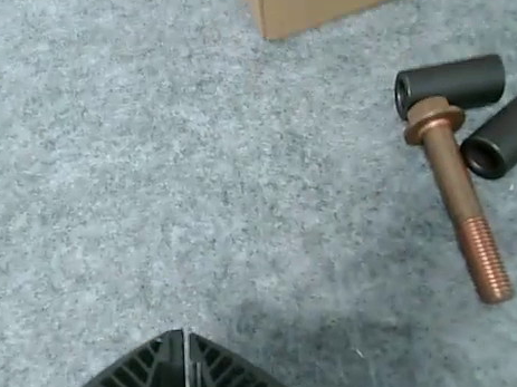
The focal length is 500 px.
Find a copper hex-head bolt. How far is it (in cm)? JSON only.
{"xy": [433, 119], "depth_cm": 17.8}
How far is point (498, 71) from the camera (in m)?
0.18
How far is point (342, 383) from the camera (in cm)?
15.9
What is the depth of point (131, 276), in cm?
18.8
